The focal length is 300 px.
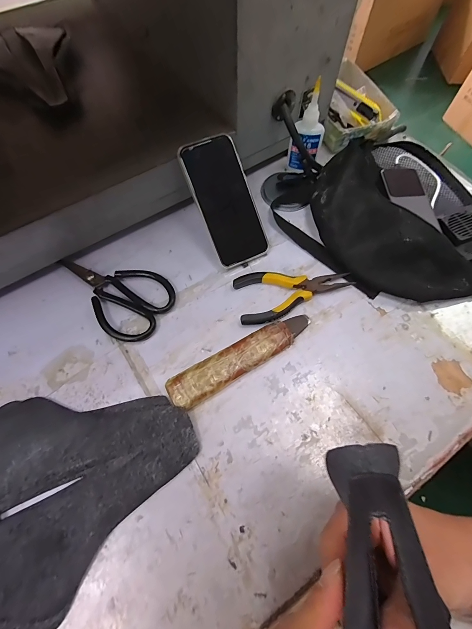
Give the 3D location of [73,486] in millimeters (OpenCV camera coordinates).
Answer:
(-167, 177, 309)

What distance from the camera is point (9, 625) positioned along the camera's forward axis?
0.260m

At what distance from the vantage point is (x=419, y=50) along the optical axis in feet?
6.580

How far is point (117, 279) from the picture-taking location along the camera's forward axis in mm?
409

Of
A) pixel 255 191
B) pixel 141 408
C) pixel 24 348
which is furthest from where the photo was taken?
pixel 255 191

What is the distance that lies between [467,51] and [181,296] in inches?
95.16

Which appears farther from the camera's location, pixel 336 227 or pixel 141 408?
pixel 336 227

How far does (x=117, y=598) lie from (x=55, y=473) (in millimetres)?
129

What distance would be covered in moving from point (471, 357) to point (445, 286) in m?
0.093

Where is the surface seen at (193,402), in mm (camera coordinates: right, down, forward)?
(-48, 98, 336)

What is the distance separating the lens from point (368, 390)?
353 mm

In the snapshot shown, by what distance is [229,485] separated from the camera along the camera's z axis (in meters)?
0.313

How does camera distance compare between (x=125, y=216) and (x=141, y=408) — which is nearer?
(x=141, y=408)

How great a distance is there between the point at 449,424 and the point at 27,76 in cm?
72.6

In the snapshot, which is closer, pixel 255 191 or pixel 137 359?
pixel 137 359

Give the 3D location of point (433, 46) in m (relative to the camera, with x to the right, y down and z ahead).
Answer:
(1.308, -1.776, 1.992)

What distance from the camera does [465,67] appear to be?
1.716 metres

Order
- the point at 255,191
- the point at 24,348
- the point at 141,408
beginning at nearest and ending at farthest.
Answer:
1. the point at 141,408
2. the point at 24,348
3. the point at 255,191

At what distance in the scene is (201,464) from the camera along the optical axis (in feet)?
1.057

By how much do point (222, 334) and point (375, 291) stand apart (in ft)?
0.698

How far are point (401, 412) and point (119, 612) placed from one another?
0.341 meters

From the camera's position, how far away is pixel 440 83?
1.892 m

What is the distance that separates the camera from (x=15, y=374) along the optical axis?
364 millimetres
